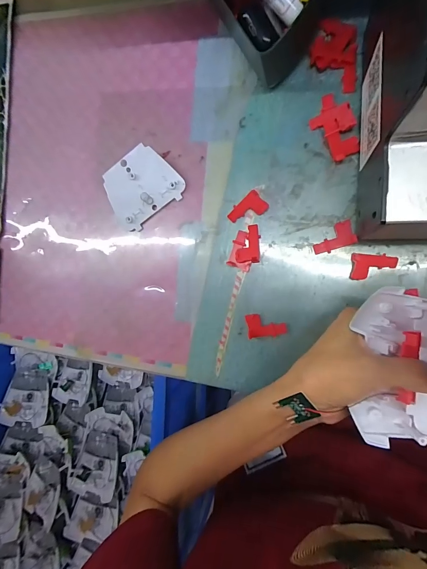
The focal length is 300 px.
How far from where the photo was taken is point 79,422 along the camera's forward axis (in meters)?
0.60

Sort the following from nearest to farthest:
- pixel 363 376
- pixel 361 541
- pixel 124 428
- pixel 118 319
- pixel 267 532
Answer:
pixel 363 376 → pixel 361 541 → pixel 267 532 → pixel 118 319 → pixel 124 428

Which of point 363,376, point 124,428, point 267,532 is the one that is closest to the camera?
point 363,376

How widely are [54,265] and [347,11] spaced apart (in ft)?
1.29

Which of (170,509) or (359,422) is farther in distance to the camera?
(170,509)

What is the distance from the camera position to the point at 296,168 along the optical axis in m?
0.29

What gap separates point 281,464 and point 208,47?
0.50 meters

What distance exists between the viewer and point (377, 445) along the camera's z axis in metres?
0.19

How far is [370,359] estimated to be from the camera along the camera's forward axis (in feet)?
0.63

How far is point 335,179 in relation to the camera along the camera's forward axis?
0.921 feet

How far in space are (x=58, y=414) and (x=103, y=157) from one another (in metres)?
0.54

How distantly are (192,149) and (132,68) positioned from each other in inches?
4.48

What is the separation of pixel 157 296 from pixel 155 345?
0.180ft

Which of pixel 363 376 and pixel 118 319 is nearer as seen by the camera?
pixel 363 376

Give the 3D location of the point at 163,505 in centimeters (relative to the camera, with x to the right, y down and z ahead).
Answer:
(-4.7, 21.0, 28.3)

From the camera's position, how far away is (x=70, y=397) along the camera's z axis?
24.11 inches

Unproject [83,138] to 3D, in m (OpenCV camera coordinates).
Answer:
(-0.150, -0.168, 0.344)

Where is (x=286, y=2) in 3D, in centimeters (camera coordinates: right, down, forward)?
(6.3, -24.1, 25.5)

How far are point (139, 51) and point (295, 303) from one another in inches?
12.42

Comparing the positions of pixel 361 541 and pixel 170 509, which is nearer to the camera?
pixel 361 541

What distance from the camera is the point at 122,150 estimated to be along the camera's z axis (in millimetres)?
340

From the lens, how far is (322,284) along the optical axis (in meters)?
0.28

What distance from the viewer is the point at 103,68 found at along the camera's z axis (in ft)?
1.10
